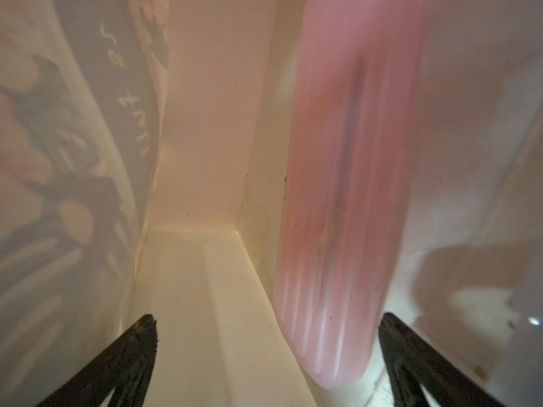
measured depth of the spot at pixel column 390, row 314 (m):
0.094
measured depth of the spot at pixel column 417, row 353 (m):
0.076
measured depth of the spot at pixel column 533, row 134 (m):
0.075
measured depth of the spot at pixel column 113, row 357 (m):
0.073
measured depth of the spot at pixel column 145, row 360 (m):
0.092
